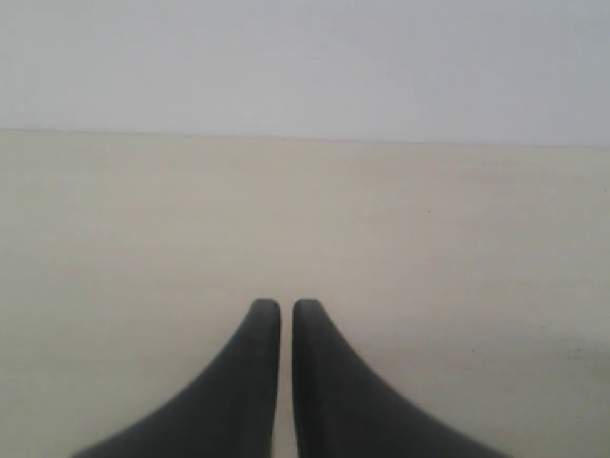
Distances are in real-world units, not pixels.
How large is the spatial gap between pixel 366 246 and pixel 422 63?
10.79 inches

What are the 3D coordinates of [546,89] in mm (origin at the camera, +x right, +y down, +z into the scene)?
(297, -172, 651)

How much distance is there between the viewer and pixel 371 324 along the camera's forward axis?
0.405 metres

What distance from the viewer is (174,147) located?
662mm

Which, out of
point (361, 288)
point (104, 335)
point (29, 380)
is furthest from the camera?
point (361, 288)

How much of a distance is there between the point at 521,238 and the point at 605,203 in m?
0.132

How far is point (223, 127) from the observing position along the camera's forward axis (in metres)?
0.686

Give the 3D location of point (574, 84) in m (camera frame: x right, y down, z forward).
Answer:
(0.330, -0.178, 0.647)

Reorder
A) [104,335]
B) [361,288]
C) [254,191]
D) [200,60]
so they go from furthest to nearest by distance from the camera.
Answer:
[200,60] > [254,191] > [361,288] > [104,335]

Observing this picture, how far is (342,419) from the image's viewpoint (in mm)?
69

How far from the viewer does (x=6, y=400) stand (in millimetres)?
336

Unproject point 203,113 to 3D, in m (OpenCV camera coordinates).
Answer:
(-0.133, -0.151, 0.675)

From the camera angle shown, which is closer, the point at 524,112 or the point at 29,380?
the point at 29,380

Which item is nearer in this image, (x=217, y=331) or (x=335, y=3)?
(x=217, y=331)

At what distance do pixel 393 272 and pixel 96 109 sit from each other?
1.490 ft

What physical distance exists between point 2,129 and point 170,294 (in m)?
0.438

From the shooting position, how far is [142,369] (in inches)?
14.20

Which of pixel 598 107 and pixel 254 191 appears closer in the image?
pixel 254 191

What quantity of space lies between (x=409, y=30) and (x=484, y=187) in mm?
204

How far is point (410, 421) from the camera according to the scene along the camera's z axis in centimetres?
6.9

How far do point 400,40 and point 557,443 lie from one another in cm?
46.1

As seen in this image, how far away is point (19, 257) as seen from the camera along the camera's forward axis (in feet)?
1.512

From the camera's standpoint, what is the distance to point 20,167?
1.977ft
